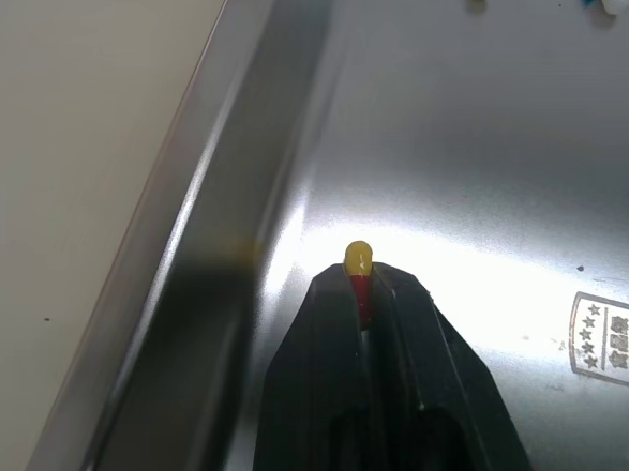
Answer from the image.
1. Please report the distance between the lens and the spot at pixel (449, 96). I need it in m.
roughly 0.121 m
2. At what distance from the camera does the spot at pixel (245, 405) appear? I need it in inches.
roughly 3.6 in
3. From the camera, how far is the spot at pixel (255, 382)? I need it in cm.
roughly 9.4 cm
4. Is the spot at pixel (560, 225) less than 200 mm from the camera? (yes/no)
yes
